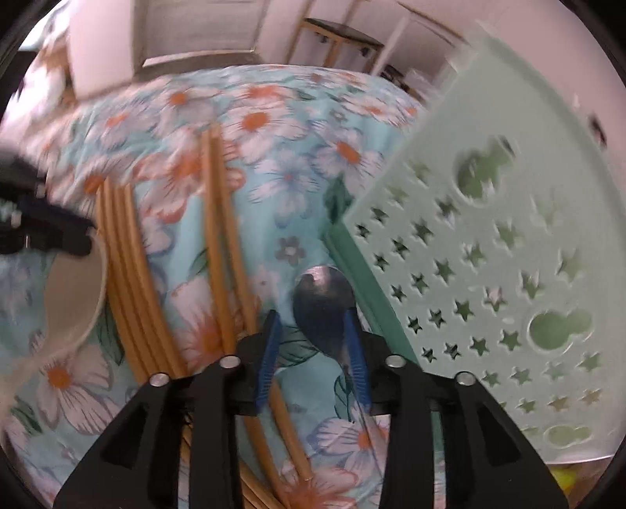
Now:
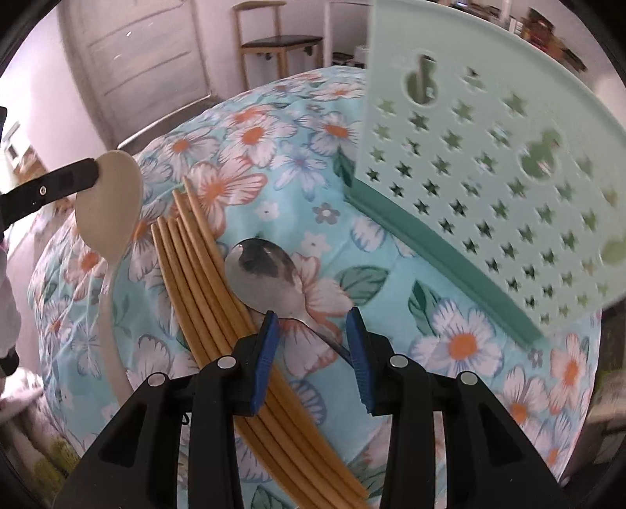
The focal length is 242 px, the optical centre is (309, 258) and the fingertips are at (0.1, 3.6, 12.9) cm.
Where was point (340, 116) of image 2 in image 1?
[360, 137]
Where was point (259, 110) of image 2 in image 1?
[279, 92]
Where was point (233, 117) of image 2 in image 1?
[249, 88]
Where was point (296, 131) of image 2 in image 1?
[303, 136]
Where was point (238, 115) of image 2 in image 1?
[254, 87]
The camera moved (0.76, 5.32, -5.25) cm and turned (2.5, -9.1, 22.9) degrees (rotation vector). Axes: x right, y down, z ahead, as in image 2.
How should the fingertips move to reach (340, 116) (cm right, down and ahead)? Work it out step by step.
Same point in image 1: (360, 137)
Lens distortion: too large to triangulate
Depth ≈ 22.4 cm
Right of the camera ≈ 3.3 cm
Down from the camera ≈ -15.3 cm
From the fingertips = (right, down, depth) - fingertips = (3.3, -15.3, 22.4) - (0.1, 3.6, 12.9) = (3.2, -18.9, 9.5) cm
Between the fingers? no
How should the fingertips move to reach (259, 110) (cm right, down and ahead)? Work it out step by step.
Same point in image 1: (279, 92)
Lens distortion: too large to triangulate
Depth ≈ 22.8 cm
Right of the camera ≈ -5.6 cm
Down from the camera ≈ -16.5 cm
From the fingertips = (right, down, depth) - fingertips = (-5.6, -16.5, 22.8) - (0.1, 3.6, 12.9) = (-5.7, -20.1, 9.9) cm
Between the fingers? no
